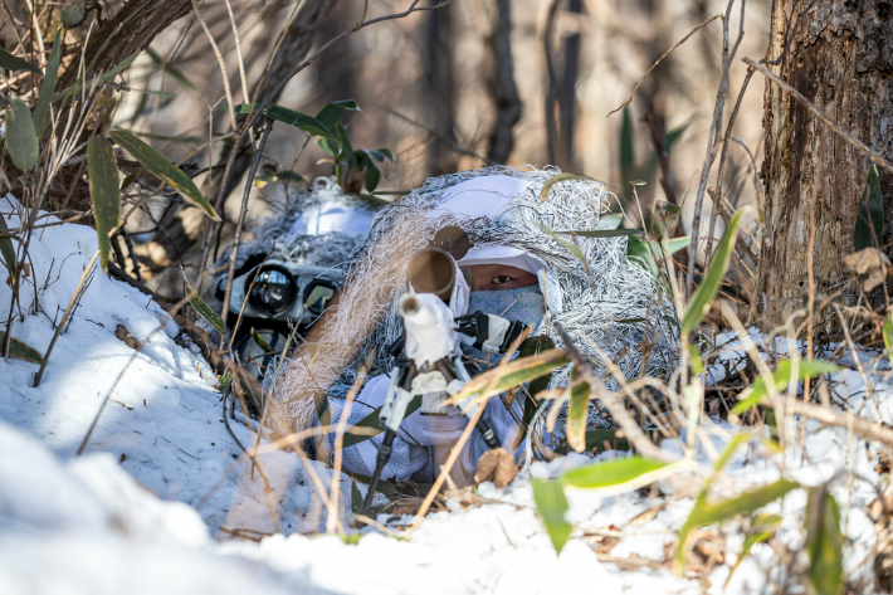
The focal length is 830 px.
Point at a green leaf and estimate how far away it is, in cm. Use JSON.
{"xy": [103, 191], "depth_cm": 110.2}
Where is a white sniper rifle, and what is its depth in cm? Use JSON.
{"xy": [435, 344], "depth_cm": 102.6}
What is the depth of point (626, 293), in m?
1.65
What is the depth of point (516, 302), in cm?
156.8
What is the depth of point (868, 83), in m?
1.30
